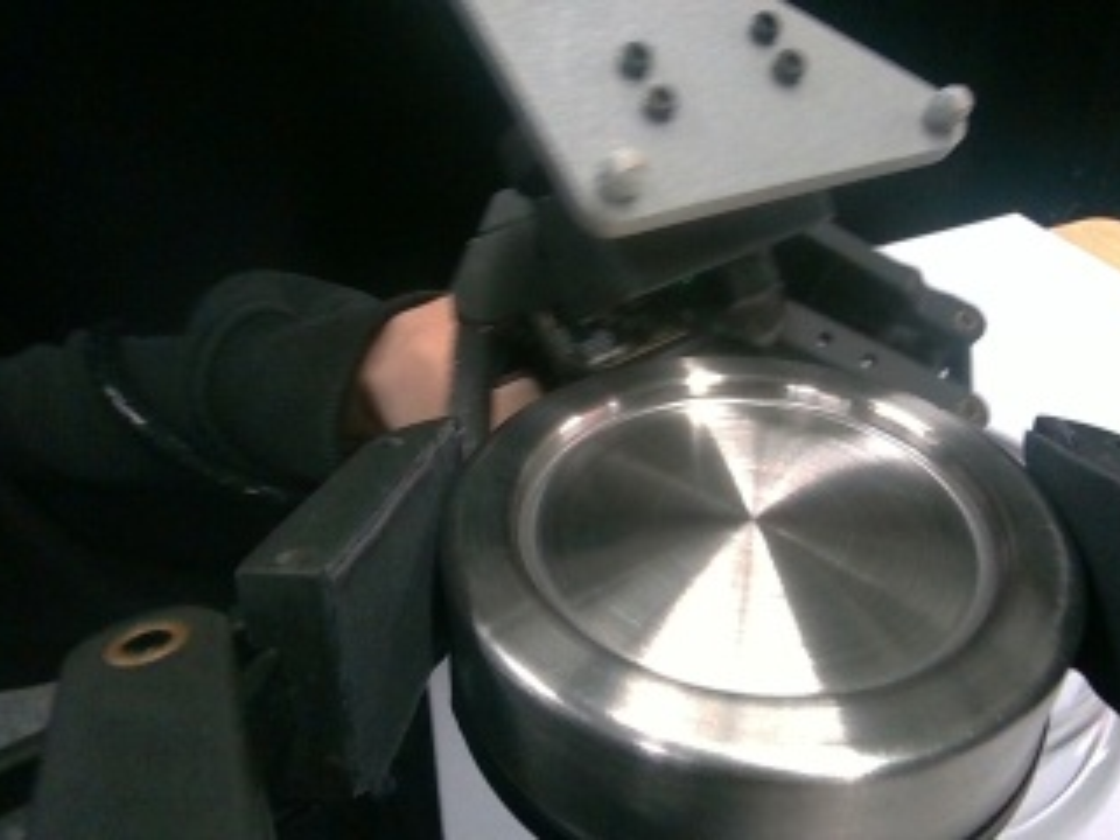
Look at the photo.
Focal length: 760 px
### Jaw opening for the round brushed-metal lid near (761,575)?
6.2 centimeters

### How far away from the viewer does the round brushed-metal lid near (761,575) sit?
7.7 centimeters

